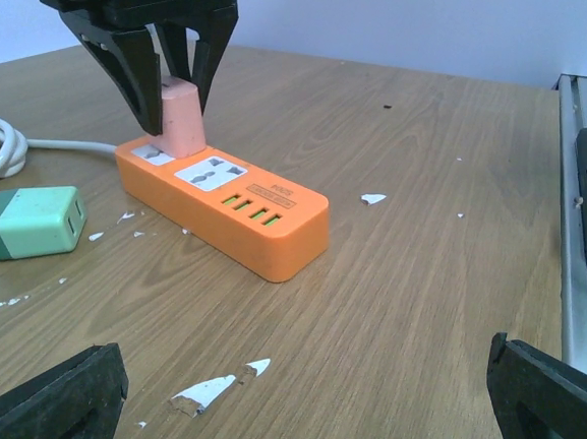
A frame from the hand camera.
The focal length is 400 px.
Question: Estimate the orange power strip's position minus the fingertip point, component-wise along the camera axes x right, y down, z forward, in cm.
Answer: (-2.3, -3.8, 11.3)

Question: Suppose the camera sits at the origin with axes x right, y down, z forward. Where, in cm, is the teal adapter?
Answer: (-15.2, -0.2, 21.6)

